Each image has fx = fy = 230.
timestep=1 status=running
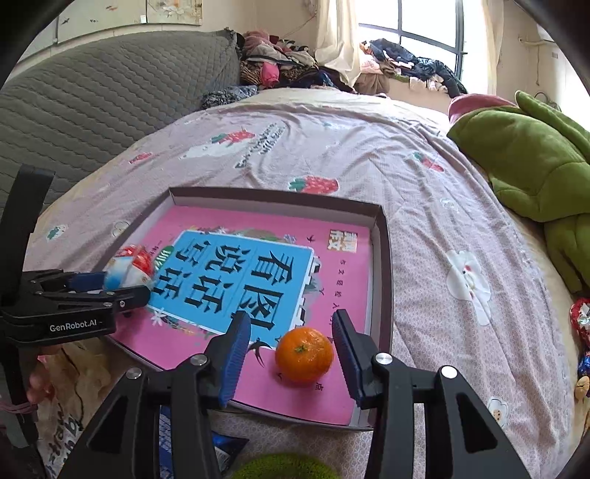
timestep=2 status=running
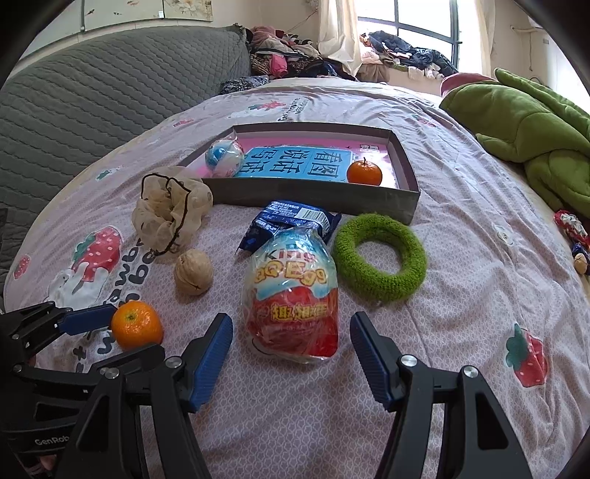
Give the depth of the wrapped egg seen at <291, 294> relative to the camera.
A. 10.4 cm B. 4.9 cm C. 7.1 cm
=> A
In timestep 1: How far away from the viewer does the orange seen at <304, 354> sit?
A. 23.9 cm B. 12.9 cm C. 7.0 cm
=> B
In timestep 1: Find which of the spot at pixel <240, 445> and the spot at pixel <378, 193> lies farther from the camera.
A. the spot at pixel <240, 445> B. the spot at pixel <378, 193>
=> B
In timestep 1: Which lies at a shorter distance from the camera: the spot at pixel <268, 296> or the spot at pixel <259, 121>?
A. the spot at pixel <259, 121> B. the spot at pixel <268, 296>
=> B
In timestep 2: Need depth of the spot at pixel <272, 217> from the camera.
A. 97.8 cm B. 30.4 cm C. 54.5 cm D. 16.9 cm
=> D
